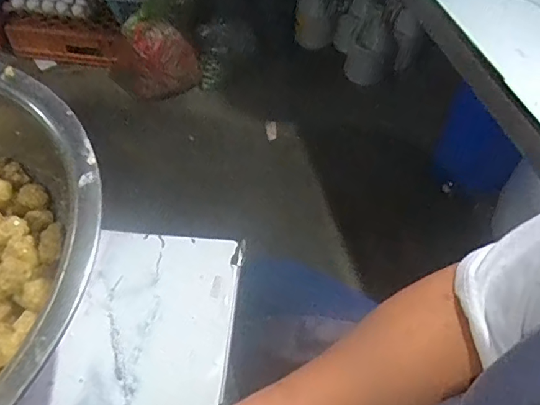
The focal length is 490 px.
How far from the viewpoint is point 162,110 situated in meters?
1.518

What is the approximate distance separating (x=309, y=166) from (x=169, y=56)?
0.534 m

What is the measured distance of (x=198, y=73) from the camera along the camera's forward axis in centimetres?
152.2

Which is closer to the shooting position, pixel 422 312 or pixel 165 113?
pixel 422 312

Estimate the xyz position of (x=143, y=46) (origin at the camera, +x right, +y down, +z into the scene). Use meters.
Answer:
(-0.371, -0.457, 1.406)

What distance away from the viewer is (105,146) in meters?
1.662

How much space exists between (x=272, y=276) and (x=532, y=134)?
15.03 inches

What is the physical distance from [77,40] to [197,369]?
142.2 centimetres

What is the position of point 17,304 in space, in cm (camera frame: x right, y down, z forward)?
(-21.1, 8.4, 41.7)

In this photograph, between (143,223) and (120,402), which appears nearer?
(120,402)

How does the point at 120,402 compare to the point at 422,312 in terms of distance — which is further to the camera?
the point at 120,402

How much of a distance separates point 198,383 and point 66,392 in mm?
102

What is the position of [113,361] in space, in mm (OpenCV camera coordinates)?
(-128, 130, 411)

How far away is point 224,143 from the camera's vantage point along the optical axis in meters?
1.503

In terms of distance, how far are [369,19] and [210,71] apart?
0.516 meters

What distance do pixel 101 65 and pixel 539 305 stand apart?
5.086 feet

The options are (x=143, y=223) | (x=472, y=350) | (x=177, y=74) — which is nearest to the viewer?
(x=472, y=350)

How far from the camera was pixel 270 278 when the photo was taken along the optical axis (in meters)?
0.576

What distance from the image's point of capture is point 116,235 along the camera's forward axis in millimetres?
480

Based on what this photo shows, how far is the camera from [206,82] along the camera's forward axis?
1.548m

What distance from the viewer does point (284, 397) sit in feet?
0.957

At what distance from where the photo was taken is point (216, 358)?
16.62 inches

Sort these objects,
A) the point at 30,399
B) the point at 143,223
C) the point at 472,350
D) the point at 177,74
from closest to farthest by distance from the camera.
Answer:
the point at 472,350
the point at 30,399
the point at 177,74
the point at 143,223
